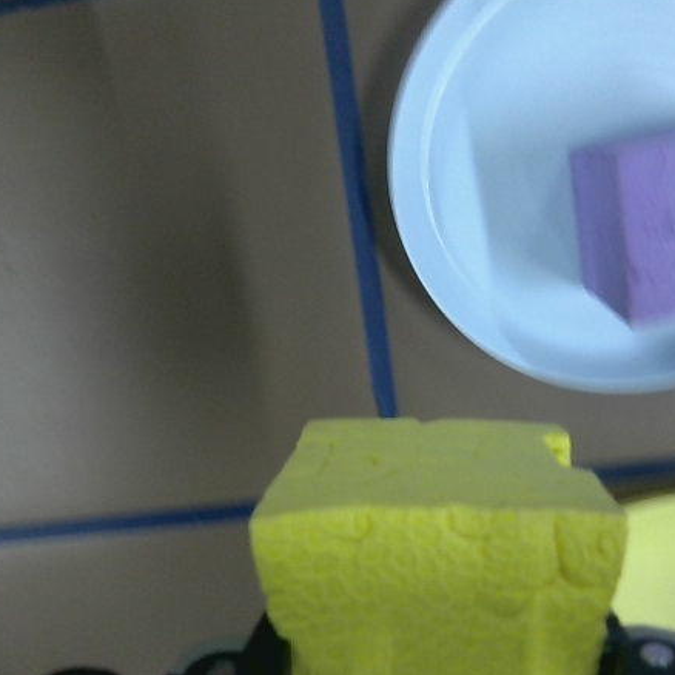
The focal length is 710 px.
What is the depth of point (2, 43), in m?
0.29
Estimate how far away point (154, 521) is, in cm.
34.5
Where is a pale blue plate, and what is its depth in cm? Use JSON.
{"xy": [538, 62], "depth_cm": 28.1}
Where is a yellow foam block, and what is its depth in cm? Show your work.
Pixel: (439, 560)
Edges: (256, 562), (621, 562)
Size in pixels = 621 - 256 = 365 px
Actual size ≈ 5.6 cm
Distance = focal length * actual size / size in pixels = 710 * 5.6 / 365 = 10.9 cm
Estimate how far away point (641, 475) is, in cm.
32.6
